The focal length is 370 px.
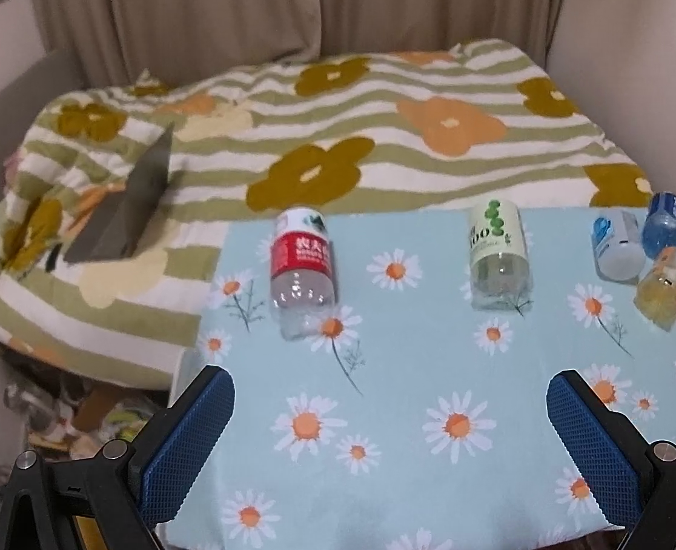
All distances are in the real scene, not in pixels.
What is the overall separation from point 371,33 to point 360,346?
4.593 feet

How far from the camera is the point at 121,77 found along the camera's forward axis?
51.60 inches

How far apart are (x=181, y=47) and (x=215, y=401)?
1671mm

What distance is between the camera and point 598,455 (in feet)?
0.220

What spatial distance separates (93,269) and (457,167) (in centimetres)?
86.4

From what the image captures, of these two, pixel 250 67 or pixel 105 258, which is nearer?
pixel 105 258

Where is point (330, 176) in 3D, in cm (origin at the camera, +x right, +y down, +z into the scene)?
(-1.9, -21.2, 78.8)

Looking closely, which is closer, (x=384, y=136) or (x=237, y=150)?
(x=384, y=136)

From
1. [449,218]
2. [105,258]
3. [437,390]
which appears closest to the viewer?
[437,390]

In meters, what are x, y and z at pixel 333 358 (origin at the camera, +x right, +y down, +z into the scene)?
(-0.005, 0.079, 0.352)

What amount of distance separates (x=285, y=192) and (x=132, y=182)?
333 millimetres

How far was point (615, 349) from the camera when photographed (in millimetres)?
305

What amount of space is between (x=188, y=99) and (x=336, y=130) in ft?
2.117

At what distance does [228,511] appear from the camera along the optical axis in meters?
0.268

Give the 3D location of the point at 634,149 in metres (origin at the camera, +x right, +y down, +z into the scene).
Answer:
(0.886, -0.384, 0.821)

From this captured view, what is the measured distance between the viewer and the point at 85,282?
0.710 meters

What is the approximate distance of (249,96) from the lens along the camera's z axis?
1.119 m

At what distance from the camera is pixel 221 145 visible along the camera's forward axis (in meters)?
0.947

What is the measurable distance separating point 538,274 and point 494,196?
286mm

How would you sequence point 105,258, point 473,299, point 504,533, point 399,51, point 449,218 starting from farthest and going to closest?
point 399,51, point 105,258, point 449,218, point 473,299, point 504,533

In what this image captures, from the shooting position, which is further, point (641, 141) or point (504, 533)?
point (641, 141)

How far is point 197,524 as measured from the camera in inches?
10.21

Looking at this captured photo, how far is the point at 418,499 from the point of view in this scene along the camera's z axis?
0.259 m
